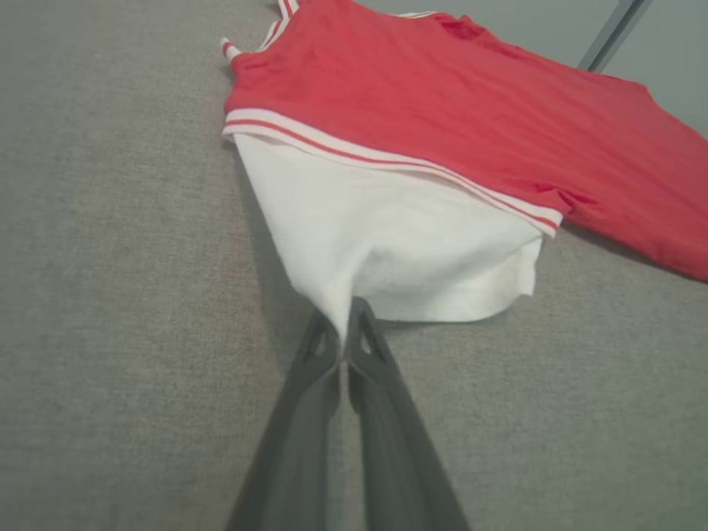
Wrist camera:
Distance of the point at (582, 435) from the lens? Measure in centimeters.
13.5 cm
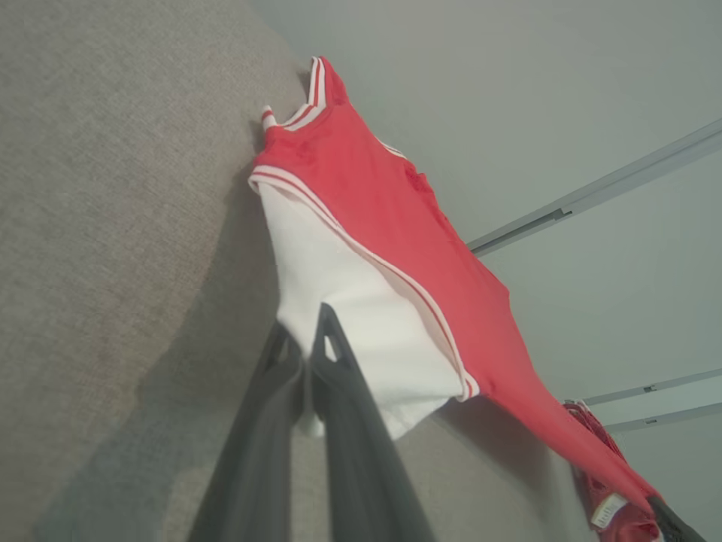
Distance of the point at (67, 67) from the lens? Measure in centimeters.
11.9 cm
